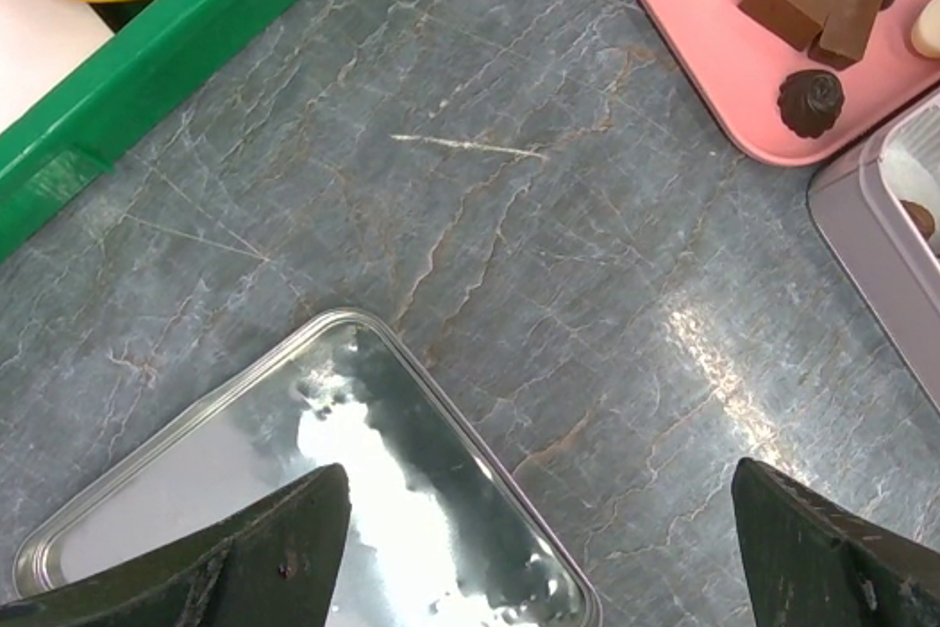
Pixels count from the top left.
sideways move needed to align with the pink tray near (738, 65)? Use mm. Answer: Right 88 mm.
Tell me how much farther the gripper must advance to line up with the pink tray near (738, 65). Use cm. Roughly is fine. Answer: 23 cm.
